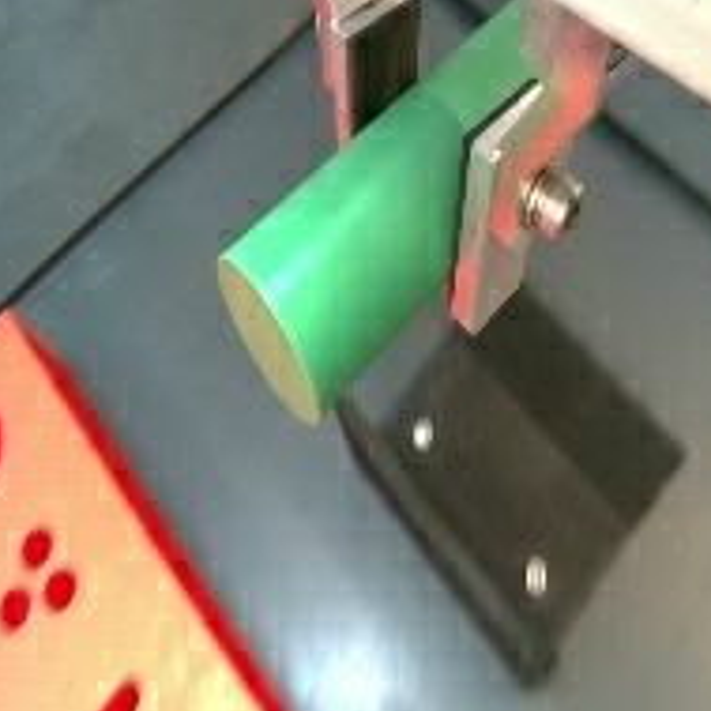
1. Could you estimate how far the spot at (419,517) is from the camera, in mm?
Around 243 mm.
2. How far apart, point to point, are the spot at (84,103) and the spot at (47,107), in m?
Around 0.021 m.
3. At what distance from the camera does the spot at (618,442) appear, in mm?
Around 272 mm.
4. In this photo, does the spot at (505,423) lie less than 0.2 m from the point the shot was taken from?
Nope.
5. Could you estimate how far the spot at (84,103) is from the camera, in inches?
Around 14.6 in.
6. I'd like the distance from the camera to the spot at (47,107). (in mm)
Around 364 mm.
